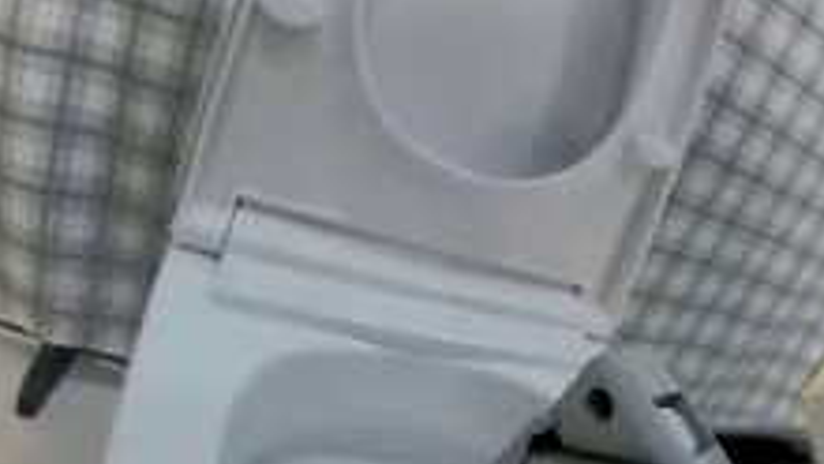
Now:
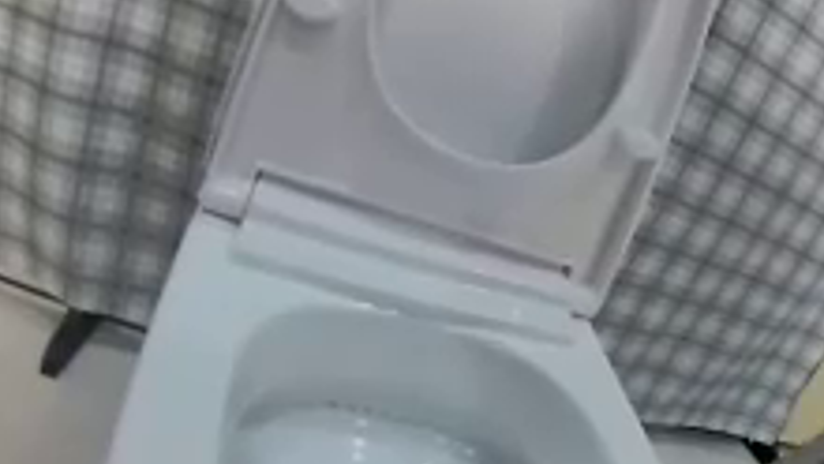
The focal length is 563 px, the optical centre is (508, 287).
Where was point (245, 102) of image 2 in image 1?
[220, 117]
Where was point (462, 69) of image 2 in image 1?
[459, 75]
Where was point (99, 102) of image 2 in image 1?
[63, 122]
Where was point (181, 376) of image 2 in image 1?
[162, 453]
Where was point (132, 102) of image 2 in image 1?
[99, 121]
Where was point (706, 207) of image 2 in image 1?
[708, 209]
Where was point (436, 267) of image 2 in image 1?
[439, 296]
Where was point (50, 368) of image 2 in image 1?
[26, 408]
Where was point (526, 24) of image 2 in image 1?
[526, 24]
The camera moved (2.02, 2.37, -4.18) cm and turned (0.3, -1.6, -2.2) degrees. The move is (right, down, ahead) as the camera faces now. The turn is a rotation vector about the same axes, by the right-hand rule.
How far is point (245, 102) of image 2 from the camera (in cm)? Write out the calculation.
Match in image 1: (220, 117)
Lens distortion: too large to triangulate
Estimated depth ≈ 39.4 cm
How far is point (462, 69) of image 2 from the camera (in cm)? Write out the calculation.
Match in image 1: (459, 75)
Lens distortion: too large to triangulate
Estimated depth ≈ 48.1 cm
